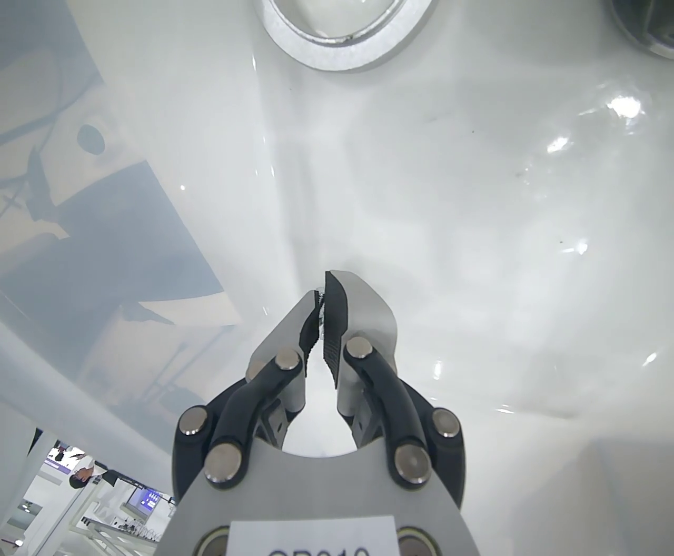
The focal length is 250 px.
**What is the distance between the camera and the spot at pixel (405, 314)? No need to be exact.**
The spot at pixel (405, 314) has a depth from the camera of 0.13 meters.

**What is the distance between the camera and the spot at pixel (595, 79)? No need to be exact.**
The spot at pixel (595, 79) has a depth from the camera of 0.06 meters.

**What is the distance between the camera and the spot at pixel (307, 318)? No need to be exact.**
The spot at pixel (307, 318) has a depth from the camera of 0.11 meters.

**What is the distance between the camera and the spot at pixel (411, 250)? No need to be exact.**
The spot at pixel (411, 250) has a depth from the camera of 0.11 meters.

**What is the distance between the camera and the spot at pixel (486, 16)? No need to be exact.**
The spot at pixel (486, 16) has a depth from the camera of 0.06 meters.

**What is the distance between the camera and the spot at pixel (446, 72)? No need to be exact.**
The spot at pixel (446, 72) has a depth from the camera of 0.07 meters.

